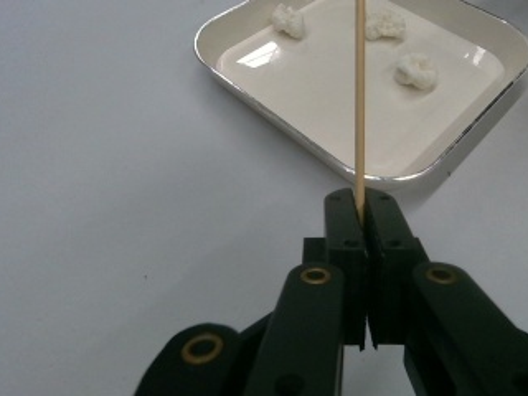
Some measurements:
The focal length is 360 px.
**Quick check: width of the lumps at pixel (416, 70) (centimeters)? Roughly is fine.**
Roughly 2 cm

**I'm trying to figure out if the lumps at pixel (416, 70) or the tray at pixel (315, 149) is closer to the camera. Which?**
The tray

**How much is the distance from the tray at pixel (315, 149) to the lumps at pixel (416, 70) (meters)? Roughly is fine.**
Roughly 0.08 m

